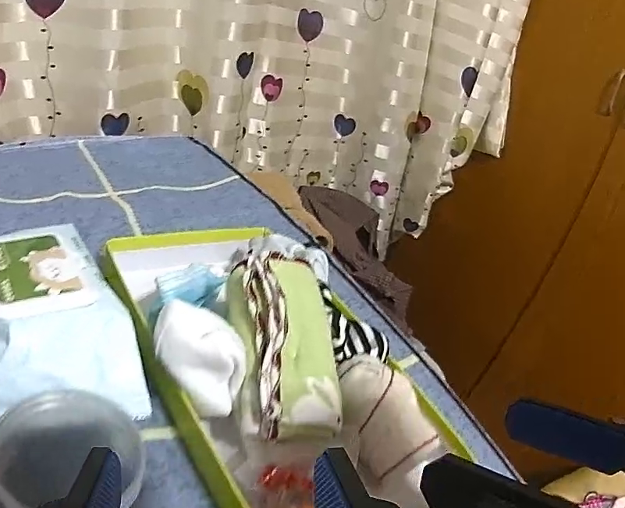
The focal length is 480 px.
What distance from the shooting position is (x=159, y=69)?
68.8 cm

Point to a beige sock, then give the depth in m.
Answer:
[396, 415], 0.267 m

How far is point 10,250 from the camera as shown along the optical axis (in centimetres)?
25.4

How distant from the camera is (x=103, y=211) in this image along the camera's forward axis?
44.7 centimetres

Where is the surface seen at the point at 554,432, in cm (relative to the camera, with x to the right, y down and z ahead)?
(10.1, 6.5, 16.7)

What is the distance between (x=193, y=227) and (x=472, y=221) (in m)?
0.780

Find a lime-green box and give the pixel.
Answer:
(216,445)

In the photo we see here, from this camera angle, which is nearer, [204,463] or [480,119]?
[204,463]

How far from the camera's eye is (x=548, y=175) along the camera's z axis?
0.926 meters

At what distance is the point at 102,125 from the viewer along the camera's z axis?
2.161 feet

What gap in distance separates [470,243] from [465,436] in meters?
0.807

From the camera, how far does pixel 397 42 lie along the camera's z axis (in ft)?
2.834

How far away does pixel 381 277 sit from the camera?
0.890 m

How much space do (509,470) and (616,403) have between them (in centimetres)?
72.9

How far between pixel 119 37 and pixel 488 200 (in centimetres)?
81.0

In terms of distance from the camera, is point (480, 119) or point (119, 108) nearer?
point (119, 108)

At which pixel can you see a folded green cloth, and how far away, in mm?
[295, 346], 262 mm

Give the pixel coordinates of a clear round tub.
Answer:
(59, 445)

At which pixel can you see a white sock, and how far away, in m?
(204, 352), 0.242 m

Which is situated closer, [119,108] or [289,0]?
[119,108]

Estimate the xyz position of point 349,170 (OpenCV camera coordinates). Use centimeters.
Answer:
(8.6, -18.5, 105.5)

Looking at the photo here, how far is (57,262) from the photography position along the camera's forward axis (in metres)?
0.254
